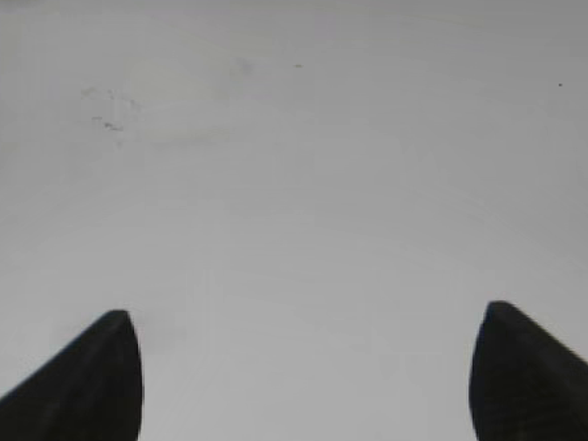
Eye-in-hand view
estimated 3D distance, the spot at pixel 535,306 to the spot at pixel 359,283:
10.0 centimetres
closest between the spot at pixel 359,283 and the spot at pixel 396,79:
The spot at pixel 359,283
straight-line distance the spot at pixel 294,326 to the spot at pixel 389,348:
5.3 centimetres
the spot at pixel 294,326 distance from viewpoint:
35.4 centimetres
